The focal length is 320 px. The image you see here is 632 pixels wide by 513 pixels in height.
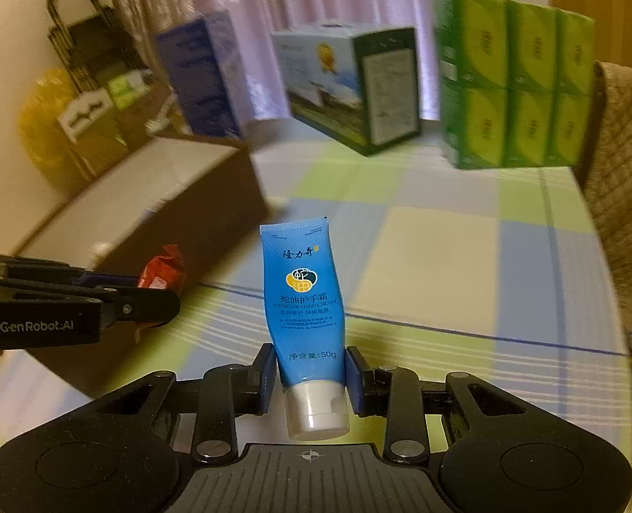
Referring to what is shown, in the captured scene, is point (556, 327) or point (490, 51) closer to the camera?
point (556, 327)

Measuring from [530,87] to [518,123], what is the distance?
0.199 feet

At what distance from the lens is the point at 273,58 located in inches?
54.53

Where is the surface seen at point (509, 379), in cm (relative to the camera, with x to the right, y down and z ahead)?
(17.2, 10.6, 24.2)

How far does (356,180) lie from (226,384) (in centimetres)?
43.1

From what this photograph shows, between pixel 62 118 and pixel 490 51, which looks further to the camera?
pixel 62 118

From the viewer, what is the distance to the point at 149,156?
50.3 cm

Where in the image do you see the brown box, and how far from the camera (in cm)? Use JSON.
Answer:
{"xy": [170, 207], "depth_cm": 32.0}

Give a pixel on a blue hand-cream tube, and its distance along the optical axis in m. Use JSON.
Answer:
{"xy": [304, 305], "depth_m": 0.156}

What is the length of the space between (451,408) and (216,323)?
306 mm

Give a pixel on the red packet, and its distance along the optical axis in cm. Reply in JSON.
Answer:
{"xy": [163, 271], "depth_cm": 18.1}

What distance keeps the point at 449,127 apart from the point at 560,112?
0.190 m

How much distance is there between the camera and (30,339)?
8.1 cm

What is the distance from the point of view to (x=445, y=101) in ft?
1.374

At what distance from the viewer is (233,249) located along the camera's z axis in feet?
1.381

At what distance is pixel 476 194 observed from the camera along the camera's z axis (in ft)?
1.359

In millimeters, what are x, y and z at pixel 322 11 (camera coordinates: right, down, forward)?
(33, -1072, 1154)

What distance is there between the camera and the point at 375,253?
0.374 metres

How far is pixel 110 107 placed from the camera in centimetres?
123.4
